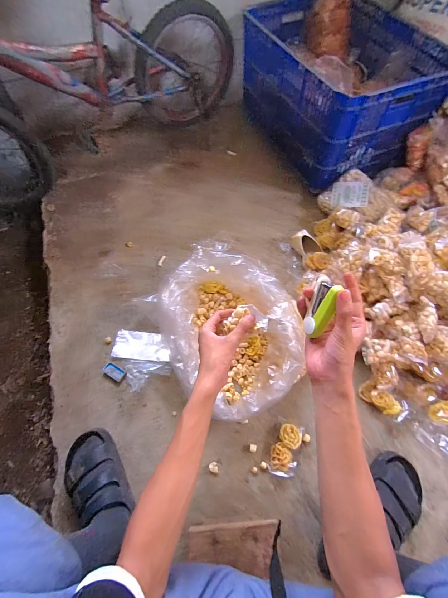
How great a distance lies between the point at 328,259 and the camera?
2.534 ft

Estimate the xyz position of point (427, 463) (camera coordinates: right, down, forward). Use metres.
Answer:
(0.460, 0.372, 0.608)

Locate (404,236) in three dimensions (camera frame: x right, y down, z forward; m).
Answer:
(0.449, -0.154, 0.669)

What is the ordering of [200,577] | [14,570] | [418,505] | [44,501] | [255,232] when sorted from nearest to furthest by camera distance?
[14,570] < [200,577] < [418,505] < [44,501] < [255,232]

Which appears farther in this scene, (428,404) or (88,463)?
(428,404)

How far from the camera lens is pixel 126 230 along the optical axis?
33.63 inches

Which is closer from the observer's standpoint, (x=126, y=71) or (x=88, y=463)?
(x=88, y=463)

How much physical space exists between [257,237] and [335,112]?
387mm

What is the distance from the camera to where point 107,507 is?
49.3cm

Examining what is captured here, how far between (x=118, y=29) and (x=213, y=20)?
34.7 cm

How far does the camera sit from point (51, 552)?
343 millimetres

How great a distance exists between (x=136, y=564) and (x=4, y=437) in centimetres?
59.7

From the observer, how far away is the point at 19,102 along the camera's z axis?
2.938 feet

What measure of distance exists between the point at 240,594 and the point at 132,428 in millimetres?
368

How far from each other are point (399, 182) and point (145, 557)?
108.5 cm

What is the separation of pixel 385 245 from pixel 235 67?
0.895 m

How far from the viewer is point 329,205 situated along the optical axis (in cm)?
84.4

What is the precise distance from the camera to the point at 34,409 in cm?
71.9

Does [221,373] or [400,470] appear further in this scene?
[400,470]

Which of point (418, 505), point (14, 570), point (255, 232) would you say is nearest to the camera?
point (14, 570)

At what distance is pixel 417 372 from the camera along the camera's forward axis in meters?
0.660

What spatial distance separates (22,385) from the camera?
746mm

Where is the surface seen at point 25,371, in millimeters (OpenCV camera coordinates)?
(-559, 203, 760)
